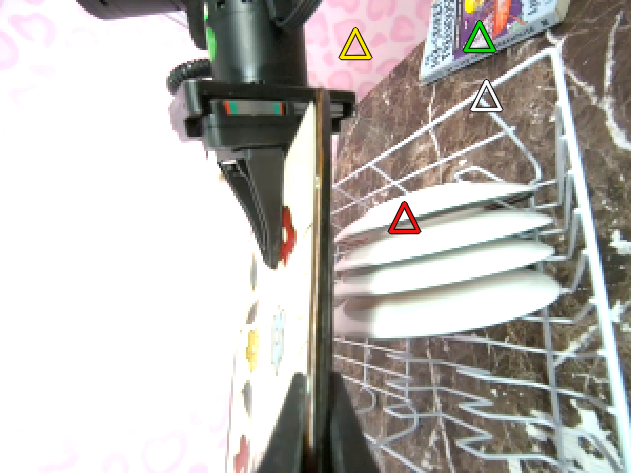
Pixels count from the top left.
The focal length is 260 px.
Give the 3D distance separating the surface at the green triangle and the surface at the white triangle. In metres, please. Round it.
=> Estimated: 0.08m.
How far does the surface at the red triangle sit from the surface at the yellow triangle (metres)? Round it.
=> Roughly 0.59m.
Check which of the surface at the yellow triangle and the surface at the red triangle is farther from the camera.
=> That would be the surface at the yellow triangle.
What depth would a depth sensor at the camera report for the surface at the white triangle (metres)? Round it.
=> Estimated at 0.37m.
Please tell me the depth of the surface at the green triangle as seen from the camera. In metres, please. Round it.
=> Maybe 0.38m.
